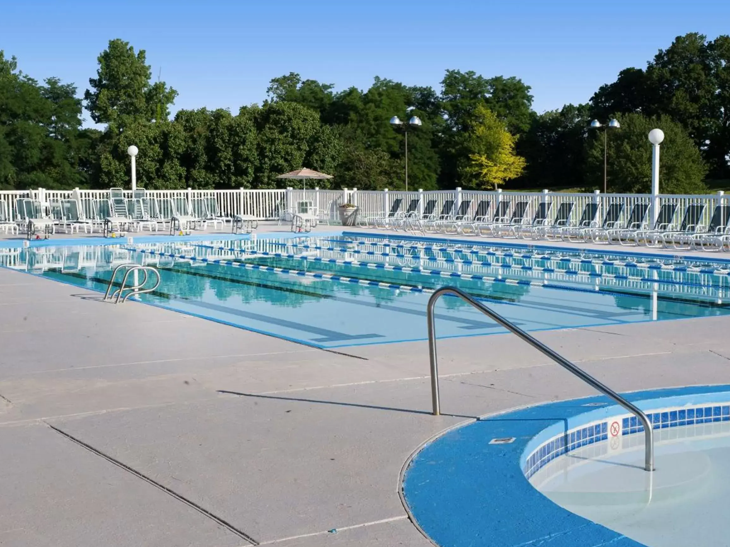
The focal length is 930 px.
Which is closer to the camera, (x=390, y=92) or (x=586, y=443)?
(x=586, y=443)

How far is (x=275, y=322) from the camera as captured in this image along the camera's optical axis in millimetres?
10355

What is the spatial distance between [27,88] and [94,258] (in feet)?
103

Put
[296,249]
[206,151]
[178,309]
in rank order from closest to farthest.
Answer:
[178,309], [296,249], [206,151]

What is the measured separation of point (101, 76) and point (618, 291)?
42.0 meters

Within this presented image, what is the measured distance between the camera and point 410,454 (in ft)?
14.8

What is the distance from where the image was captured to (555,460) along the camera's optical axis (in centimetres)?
500

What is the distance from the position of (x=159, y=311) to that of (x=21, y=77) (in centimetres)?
4173

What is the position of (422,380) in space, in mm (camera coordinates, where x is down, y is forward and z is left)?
(729, 6348, -390)

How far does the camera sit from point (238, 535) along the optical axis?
349 cm

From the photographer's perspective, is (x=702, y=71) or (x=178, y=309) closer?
(x=178, y=309)

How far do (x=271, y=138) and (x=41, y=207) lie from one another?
19.1 metres

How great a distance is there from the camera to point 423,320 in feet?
33.8

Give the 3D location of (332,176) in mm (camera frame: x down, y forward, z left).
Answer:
(-3506, 33569, 1192)

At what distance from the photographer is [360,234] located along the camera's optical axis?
2451cm

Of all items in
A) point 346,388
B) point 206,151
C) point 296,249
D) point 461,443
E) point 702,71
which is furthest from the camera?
point 702,71

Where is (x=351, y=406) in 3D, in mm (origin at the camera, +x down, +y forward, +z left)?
(798, 5573, 79)

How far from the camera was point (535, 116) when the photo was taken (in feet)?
219

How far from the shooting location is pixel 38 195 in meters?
26.2

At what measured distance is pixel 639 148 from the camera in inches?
1859

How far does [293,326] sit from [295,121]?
33.7m

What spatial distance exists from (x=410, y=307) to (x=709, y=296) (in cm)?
379

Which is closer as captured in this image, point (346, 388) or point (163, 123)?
point (346, 388)
